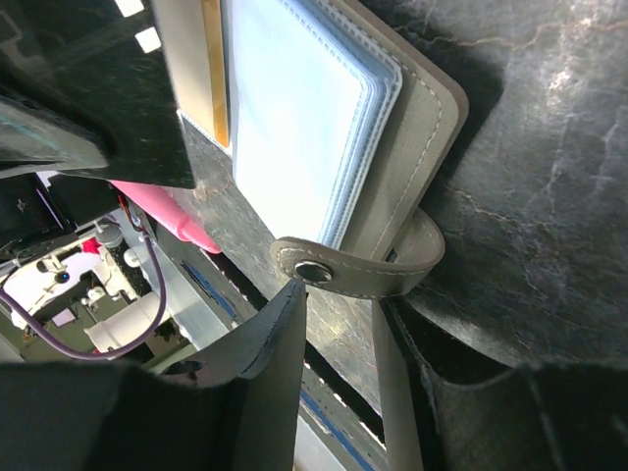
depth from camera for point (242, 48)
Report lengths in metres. That's 0.124 metres.
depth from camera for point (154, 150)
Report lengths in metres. That's 0.152 metres.
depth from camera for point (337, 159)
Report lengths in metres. That's 0.110 metres.
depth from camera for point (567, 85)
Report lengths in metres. That's 0.067 metres.
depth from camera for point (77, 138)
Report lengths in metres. That's 0.142 metres.
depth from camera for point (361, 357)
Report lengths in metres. That's 0.201 metres.
